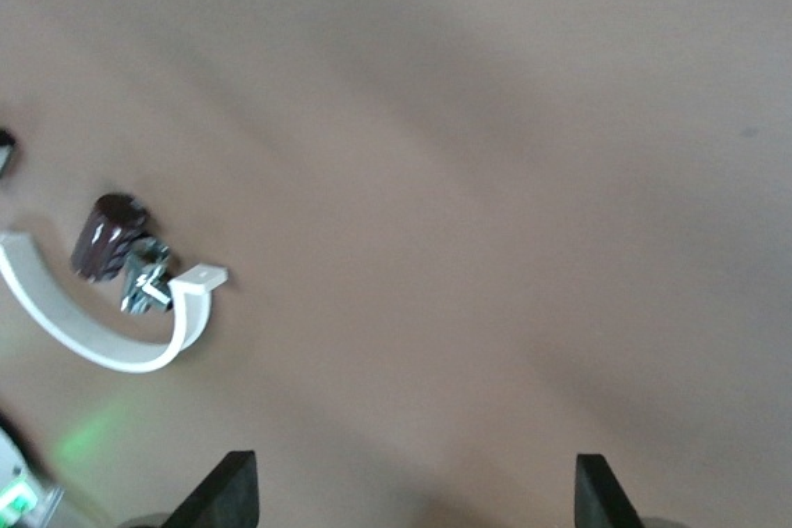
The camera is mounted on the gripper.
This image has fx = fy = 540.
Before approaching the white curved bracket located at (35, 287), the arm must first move 29.8 centimeters left and 3.5 centimeters up.
